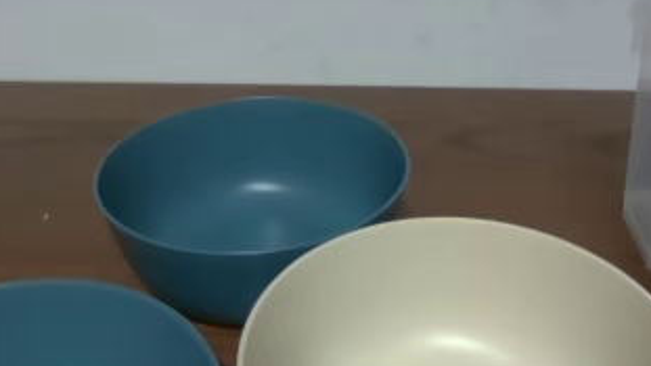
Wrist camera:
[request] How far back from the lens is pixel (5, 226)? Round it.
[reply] ~0.44 meters.
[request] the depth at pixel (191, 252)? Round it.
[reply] ~0.31 meters.
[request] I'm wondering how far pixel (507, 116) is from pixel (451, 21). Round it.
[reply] ~0.09 meters.
